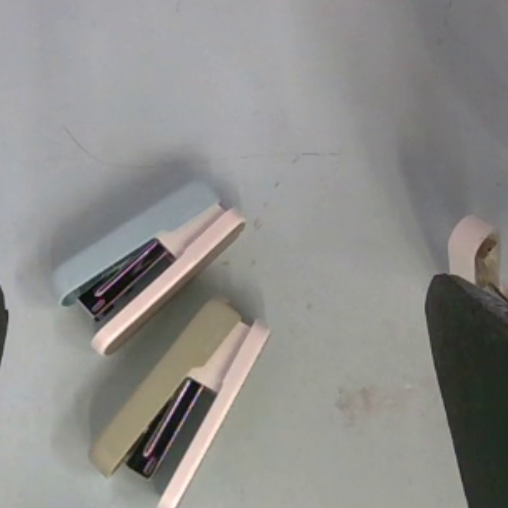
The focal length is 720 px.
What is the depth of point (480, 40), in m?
0.463
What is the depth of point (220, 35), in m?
0.451
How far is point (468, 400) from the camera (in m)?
0.124
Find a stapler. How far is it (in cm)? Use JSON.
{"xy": [120, 277], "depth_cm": 37.2}
